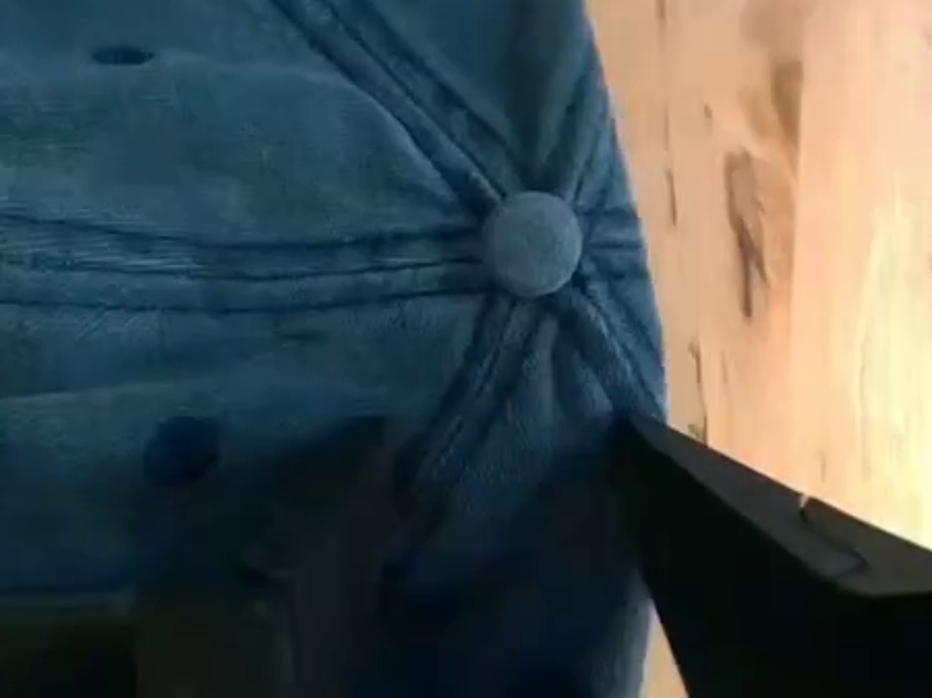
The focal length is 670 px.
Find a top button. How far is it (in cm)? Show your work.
Position in the image: (531, 243)
Endpoints: (516, 195), (548, 293)
Size in pixels = sqrt((548 - 516)**2 + (293 - 195)**2) = 103 px
Physical size ~ 1.7 cm
Depth = focal length * physical size / size in pixels = 670 * 1.7 / 103 = 11.1 cm
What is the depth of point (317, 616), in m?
0.065
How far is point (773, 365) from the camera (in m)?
0.115
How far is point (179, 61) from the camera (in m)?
0.105
